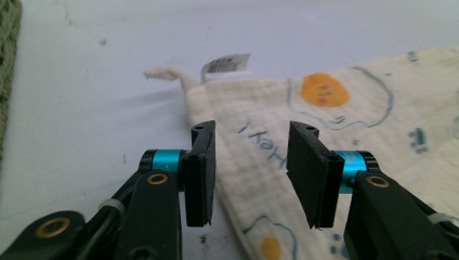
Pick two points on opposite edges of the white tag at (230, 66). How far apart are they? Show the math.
True size ≈ 3.6 cm
Endpoints: (202, 71), (246, 64)
Apparent size = sqrt((246 - 202)^2 + (71 - 64)^2) = 45 px
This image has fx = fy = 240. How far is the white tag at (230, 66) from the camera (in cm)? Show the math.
Distance from the camera = focal length * true size / apparent size = 240 * 3.6 / 45 = 19.2 cm
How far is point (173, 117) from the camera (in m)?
0.148
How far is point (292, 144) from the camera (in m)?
0.099
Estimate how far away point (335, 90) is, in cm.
18.1
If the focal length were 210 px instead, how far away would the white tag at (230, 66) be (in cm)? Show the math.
Distance from the camera = focal length * true size / apparent size = 210 * 3.6 / 45 = 16.8 cm
